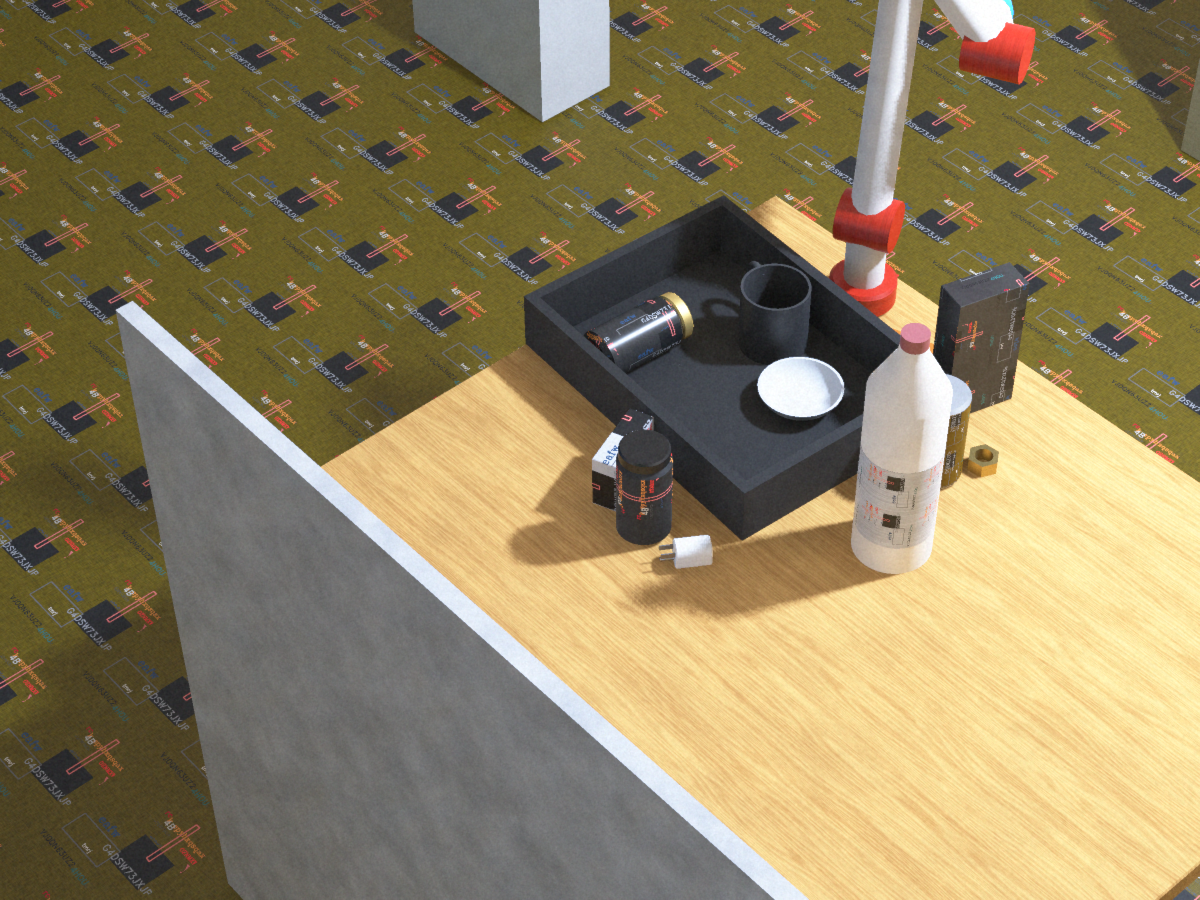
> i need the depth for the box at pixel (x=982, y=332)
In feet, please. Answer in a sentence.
The range from the camera to the box at pixel (x=982, y=332) is 8.9 ft.
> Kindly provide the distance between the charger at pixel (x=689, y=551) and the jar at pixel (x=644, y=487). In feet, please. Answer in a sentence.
Going straight from the charger at pixel (x=689, y=551) to the jar at pixel (x=644, y=487) covers 0.3 ft.
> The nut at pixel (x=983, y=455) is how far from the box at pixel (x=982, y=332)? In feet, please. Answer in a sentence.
Going straight from the box at pixel (x=982, y=332) to the nut at pixel (x=983, y=455) covers 0.5 ft.
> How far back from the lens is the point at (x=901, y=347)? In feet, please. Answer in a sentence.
The point at (x=901, y=347) has a depth from the camera of 8.1 ft.
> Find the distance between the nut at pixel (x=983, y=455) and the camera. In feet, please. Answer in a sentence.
The image puts the nut at pixel (x=983, y=455) at a depth of 9.0 ft.
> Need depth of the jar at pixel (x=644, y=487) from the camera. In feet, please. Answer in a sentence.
The jar at pixel (x=644, y=487) appears at a camera distance of 8.5 ft.
